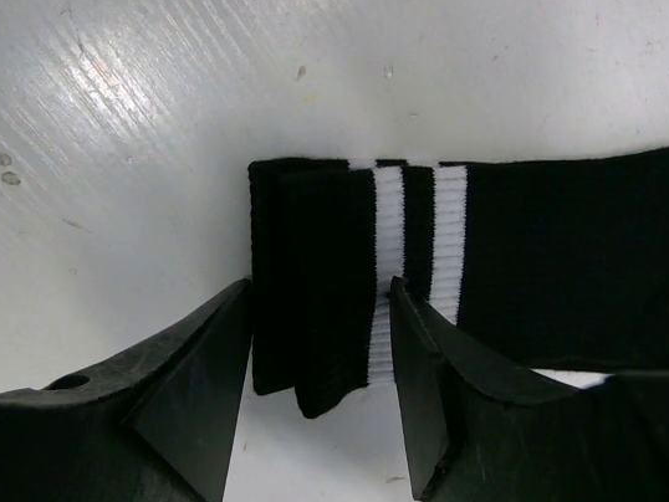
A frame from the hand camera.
How far from the camera would you say the surface at column 484, row 321 is? Give it in millimeters. No need to be exact. Don't use digits.
One hundred sixty millimetres
Please compute the straight-line distance between the surface at column 493, row 22 and the surface at column 88, row 191. Give it in millimeters. No need to be exact. Don't use digits.
One hundred twenty-two millimetres
Which object lies further away from the lens, the surface at column 200, row 317 or the surface at column 429, row 359?
The surface at column 200, row 317
If I'm looking through this camera, how far away is the surface at column 403, row 137? Give it in millimeters. No need to be exact. Don't use digits.
One hundred forty-one millimetres
What depth does the camera see the surface at column 519, row 382 at? Give it in millimeters. No need to be exact. Don't use digits.
Seventy-five millimetres
Is the gap between the camera and the surface at column 88, row 191 smaller than 91 millimetres? Yes or no?
No
distance from camera to the surface at column 493, row 22? Give it in millimeters. No need to be exact. Don't use digits.
One hundred thirty-three millimetres
